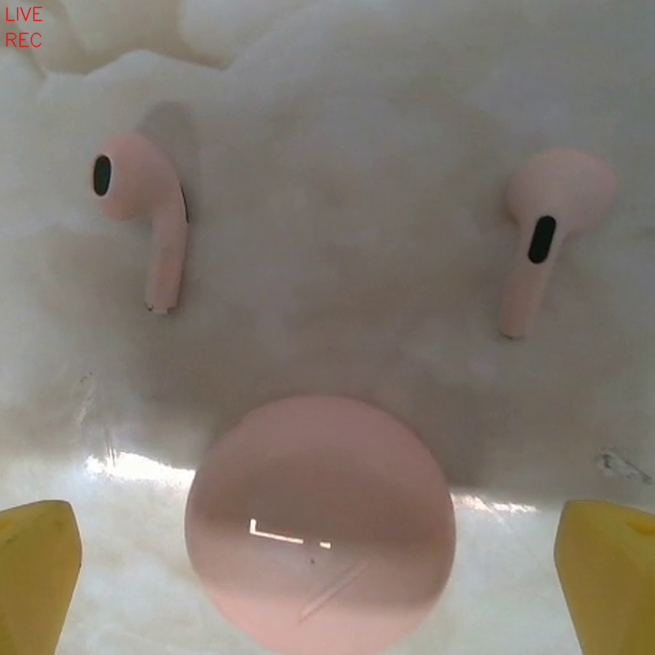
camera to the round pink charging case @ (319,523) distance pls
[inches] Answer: 3.9
